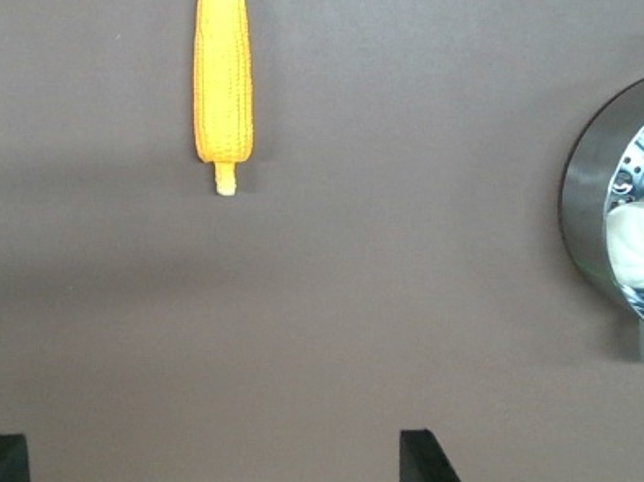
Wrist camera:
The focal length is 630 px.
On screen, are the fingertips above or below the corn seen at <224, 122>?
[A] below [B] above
[A]
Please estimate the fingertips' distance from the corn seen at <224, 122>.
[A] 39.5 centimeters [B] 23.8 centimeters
[A]
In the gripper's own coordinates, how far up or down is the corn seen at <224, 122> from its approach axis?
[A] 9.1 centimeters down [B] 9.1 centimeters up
[B]
